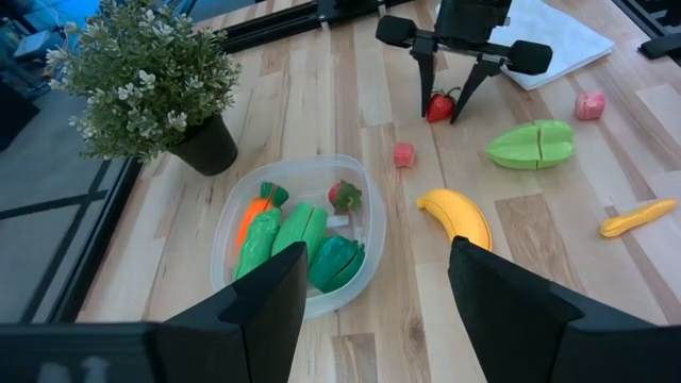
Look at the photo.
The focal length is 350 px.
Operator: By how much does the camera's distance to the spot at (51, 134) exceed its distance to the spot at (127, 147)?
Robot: 2398 mm
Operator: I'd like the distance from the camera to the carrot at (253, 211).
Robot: 367 mm
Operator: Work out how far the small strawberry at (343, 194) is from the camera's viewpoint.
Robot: 359 mm
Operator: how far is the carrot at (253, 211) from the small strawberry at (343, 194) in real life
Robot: 97 mm
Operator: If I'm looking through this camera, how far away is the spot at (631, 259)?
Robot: 282 mm
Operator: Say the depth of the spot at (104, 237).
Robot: 462 mm
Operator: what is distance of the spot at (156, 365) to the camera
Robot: 37 mm
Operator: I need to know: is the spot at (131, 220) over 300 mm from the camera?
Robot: yes
